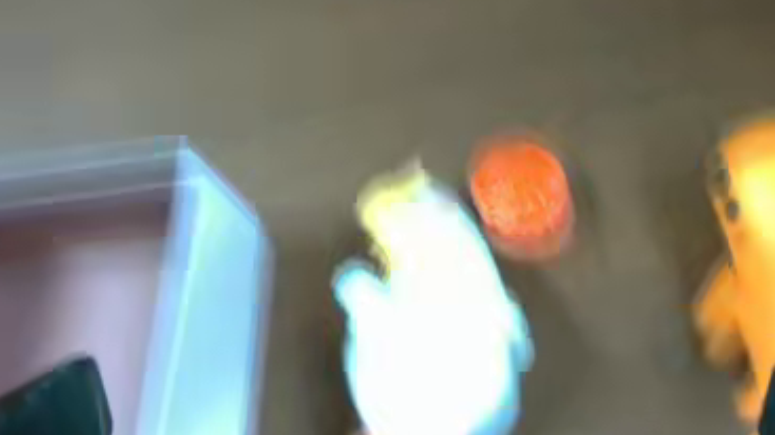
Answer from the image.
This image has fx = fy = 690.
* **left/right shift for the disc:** 0.035 meters right
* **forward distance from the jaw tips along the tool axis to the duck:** 0.172 meters
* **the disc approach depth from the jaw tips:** 0.250 meters
